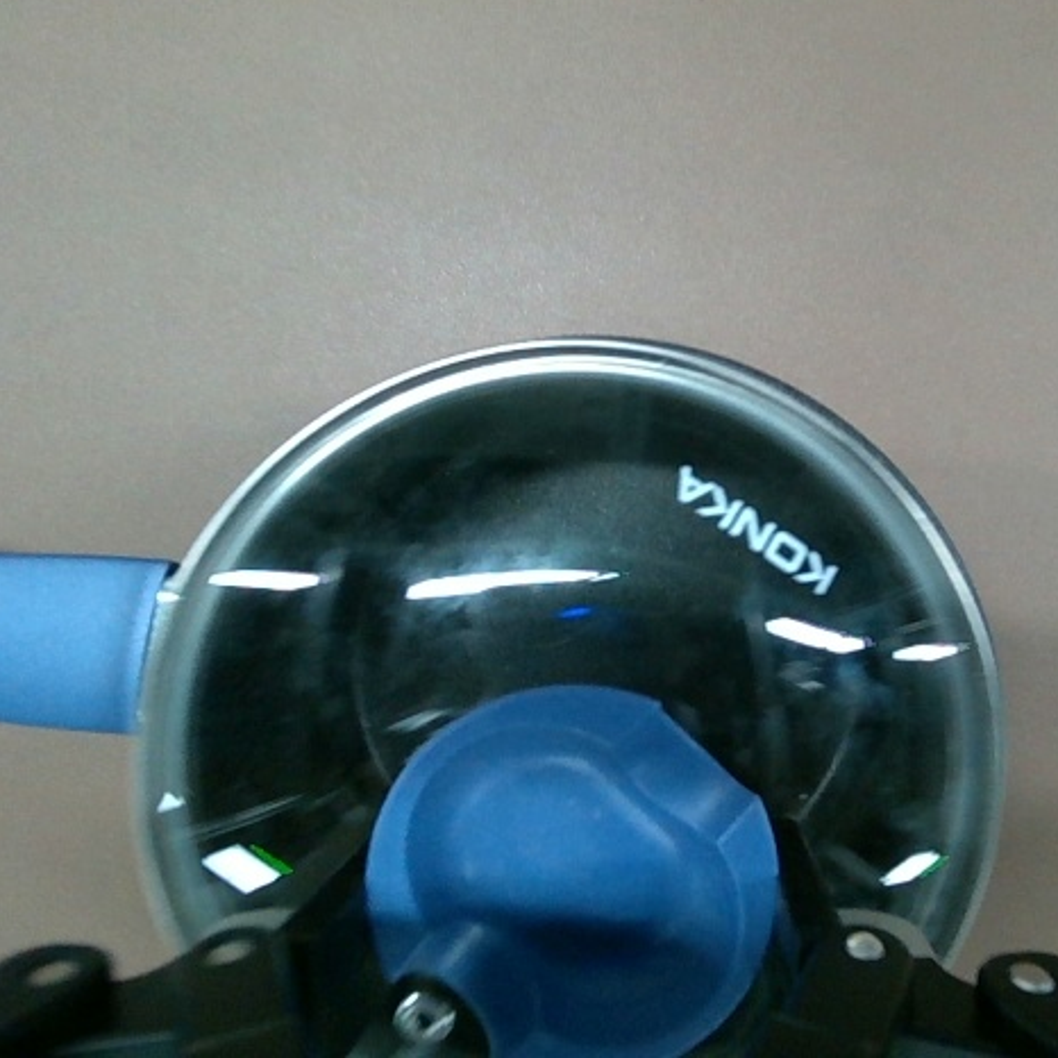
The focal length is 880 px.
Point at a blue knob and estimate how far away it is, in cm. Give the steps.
Location: (573, 868)
Endpoints: (463, 1004), (701, 748)
Apparent size = √((701 - 463)² + (1004 - 748)²) = 350 px
True size ≈ 4.6 cm
Distance = focal length · true size / apparent size = 880 · 4.6 / 350 = 11.6 cm
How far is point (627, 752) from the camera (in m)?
0.12
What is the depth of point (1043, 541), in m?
0.26
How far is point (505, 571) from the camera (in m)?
0.17
